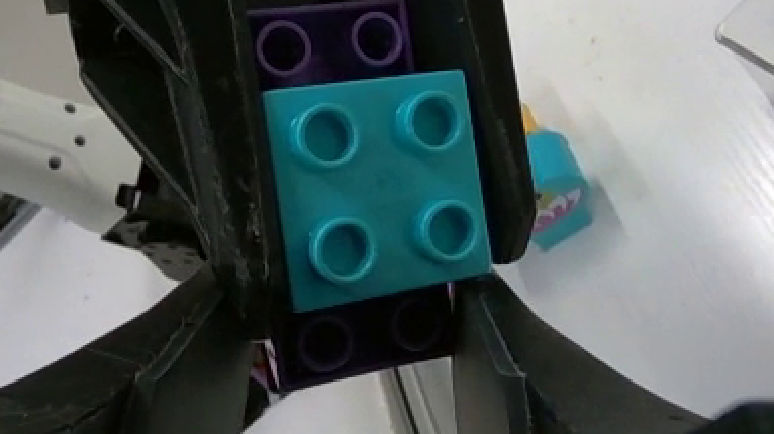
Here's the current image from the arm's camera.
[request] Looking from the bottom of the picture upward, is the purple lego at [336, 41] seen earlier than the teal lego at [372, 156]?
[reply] No
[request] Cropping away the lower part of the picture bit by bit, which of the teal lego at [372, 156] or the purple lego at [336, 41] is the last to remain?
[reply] The purple lego
